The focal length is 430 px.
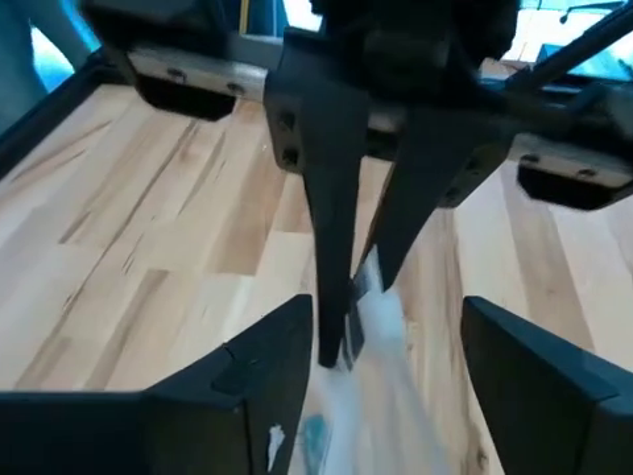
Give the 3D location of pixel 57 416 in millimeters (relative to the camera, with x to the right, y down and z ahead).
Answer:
(-21, 15, 36)

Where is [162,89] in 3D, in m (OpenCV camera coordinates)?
(-0.053, -0.052, 0.153)

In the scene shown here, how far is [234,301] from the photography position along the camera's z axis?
0.34 meters

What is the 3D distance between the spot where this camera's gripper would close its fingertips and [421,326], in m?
0.22

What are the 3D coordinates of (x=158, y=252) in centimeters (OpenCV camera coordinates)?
(-13.3, 1.3, 37.3)

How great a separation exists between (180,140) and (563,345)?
476mm

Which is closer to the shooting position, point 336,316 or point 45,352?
point 336,316

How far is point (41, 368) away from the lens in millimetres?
301

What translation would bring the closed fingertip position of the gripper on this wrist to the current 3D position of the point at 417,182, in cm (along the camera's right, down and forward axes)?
(1.1, -3.6, 1.4)

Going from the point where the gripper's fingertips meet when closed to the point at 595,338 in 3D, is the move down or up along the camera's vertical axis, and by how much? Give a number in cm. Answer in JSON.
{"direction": "down", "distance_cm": 5.6}

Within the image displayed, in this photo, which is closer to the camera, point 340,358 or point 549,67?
point 340,358

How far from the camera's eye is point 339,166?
124 mm

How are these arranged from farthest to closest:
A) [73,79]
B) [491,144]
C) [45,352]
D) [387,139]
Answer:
[73,79] → [45,352] → [387,139] → [491,144]

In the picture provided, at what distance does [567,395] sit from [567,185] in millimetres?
127

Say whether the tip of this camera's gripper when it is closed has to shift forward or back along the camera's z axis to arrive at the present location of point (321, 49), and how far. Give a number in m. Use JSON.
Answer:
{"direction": "forward", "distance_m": 0.020}

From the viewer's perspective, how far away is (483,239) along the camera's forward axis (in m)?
0.38

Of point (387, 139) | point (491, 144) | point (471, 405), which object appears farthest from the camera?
point (471, 405)

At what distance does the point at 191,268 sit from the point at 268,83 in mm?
261

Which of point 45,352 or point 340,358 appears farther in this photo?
point 45,352

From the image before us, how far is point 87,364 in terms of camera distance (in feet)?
0.99

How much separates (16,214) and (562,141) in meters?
0.45

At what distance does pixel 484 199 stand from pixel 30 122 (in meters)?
0.49

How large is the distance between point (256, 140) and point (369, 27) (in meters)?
0.38

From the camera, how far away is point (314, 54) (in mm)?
127

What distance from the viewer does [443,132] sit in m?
0.12

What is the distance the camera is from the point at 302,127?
0.403ft

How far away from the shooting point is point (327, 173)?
0.12 metres
